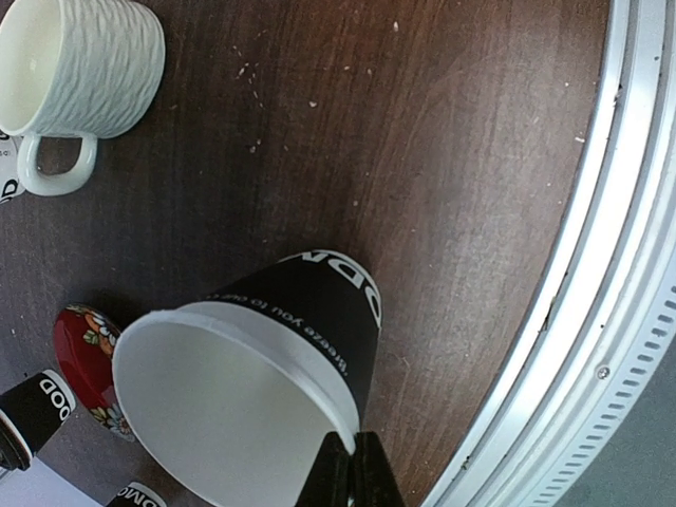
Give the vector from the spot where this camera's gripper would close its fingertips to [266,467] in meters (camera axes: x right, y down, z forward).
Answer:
(-0.032, 0.024, 0.025)

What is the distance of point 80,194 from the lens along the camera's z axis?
23.0 cm

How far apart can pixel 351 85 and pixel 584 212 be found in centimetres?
15.2

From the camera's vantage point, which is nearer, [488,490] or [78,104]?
[78,104]

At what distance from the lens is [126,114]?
18.2 centimetres

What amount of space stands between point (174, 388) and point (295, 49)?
0.181 meters

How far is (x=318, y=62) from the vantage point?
0.576 ft

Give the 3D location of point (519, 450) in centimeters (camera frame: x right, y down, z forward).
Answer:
(13.5, 14.6, 23.1)

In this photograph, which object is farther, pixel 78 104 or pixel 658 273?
pixel 658 273

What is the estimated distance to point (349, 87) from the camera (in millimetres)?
178

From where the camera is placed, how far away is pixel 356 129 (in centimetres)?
18.4

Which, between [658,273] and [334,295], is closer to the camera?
[334,295]

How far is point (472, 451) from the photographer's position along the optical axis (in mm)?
239

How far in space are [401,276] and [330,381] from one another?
0.128m

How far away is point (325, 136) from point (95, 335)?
26.8 cm

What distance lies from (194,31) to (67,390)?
406 millimetres

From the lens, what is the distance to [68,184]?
18.4 cm

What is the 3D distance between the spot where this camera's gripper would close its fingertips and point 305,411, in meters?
0.043

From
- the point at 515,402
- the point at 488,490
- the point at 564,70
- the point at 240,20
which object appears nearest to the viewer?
the point at 564,70

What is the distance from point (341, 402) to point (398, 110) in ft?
0.500

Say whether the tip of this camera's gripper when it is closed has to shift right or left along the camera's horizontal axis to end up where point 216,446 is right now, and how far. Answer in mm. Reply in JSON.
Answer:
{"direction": "left", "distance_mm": 52}

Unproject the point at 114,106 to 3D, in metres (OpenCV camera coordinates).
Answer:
(-0.139, -0.094, 0.167)

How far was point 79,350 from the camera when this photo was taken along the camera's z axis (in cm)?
27.6

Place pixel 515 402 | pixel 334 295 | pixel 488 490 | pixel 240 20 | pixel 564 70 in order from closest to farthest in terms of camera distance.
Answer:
pixel 334 295 → pixel 564 70 → pixel 240 20 → pixel 515 402 → pixel 488 490

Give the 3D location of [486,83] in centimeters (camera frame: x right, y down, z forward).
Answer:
(7.4, -9.6, 16.4)

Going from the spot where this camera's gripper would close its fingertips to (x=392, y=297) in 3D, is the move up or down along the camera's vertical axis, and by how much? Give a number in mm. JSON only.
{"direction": "up", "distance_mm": 33}

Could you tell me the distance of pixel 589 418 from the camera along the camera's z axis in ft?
0.694
